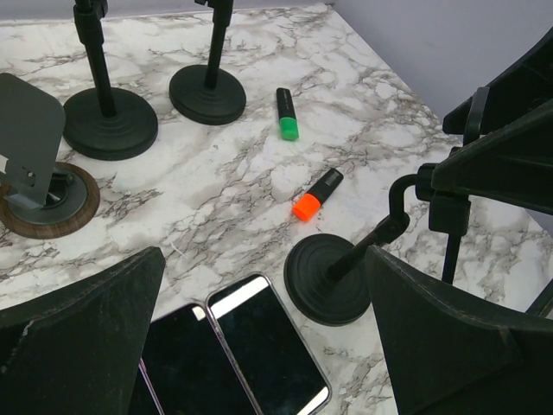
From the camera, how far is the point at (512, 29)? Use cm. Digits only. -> 55
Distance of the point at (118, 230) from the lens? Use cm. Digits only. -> 36
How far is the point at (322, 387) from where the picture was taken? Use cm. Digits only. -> 34
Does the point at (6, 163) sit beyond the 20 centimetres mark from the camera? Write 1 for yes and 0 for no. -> 1
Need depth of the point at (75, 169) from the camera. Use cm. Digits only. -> 38
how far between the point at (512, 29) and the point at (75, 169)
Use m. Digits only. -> 0.69
